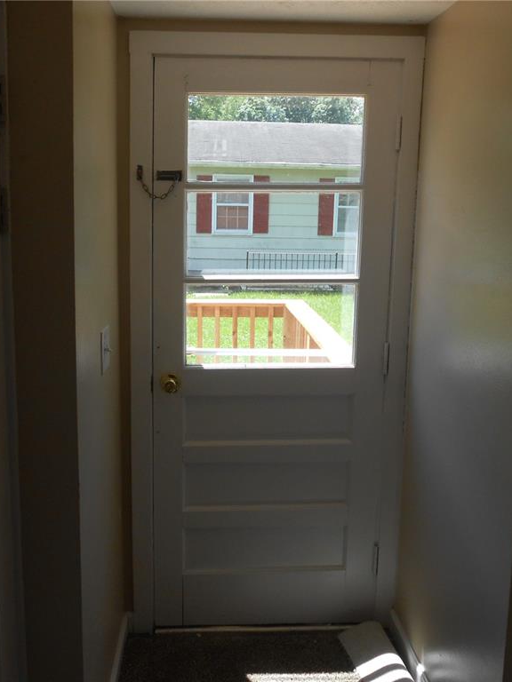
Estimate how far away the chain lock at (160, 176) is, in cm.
222.7
